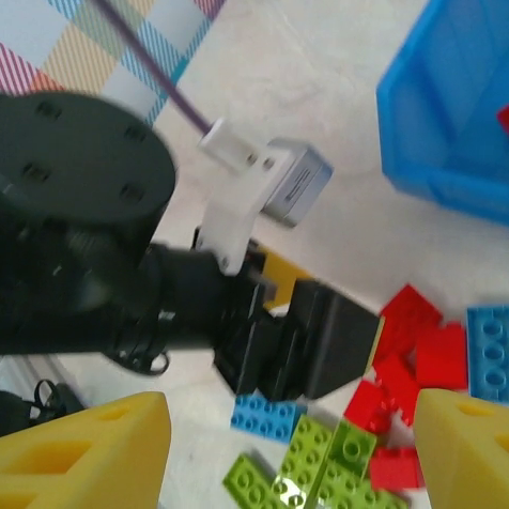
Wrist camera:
Input: To get the small blue brick at (494, 335) out of the picture by the longest sideways route, do I slide it left or right?
Output: Left.
Input: To set a cup down right next to the blue tray at (475, 51), which side of the image should it go on, left or right?
Output: Right.
Input: If I flick the small blue brick at (494, 335) sideways toward whichever left-or-right border of the image is closest, does it go left or right?
Output: Right.
Input: If an object sitting exactly at the photo's centre swapped places with the blue tray at (475, 51), which way would the blue tray at (475, 51) move, left or right?
Output: Left.
